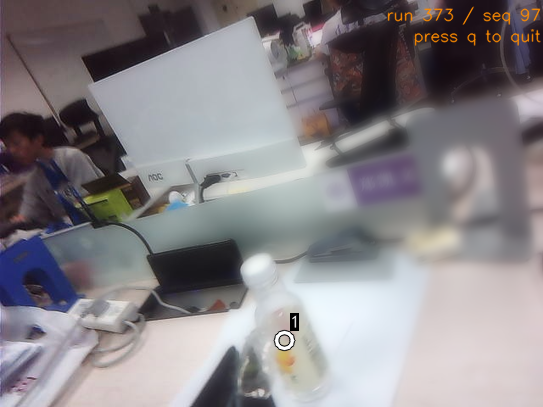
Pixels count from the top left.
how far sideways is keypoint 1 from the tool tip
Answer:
1.4 cm right
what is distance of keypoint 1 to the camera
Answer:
Around 45.1 cm
